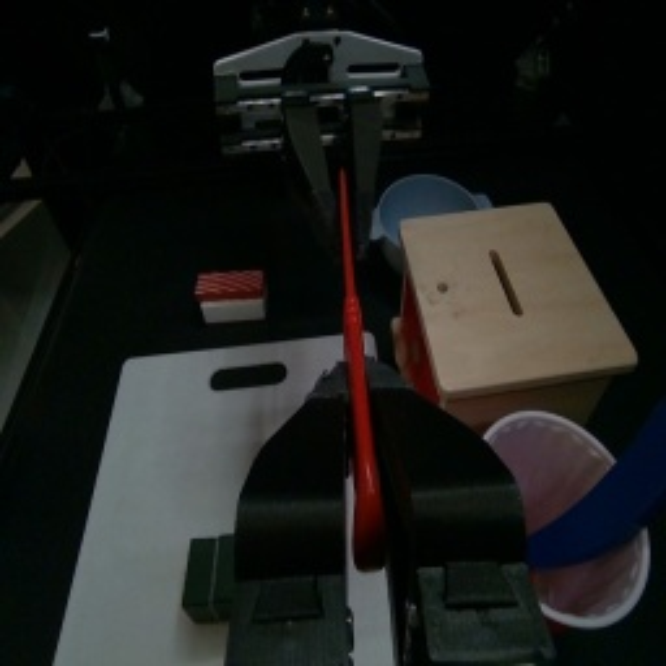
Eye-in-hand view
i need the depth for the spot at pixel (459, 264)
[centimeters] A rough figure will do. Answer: The depth is 33 centimeters.
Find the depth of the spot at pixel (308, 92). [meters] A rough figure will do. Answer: It's 0.25 meters away.
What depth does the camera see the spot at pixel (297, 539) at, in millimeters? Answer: Somewhere near 66 millimeters.
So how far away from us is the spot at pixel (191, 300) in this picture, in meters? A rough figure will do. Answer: 0.47 meters or so.
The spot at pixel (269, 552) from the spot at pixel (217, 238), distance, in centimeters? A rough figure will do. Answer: approx 50 centimeters
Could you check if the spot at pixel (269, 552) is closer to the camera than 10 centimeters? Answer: yep
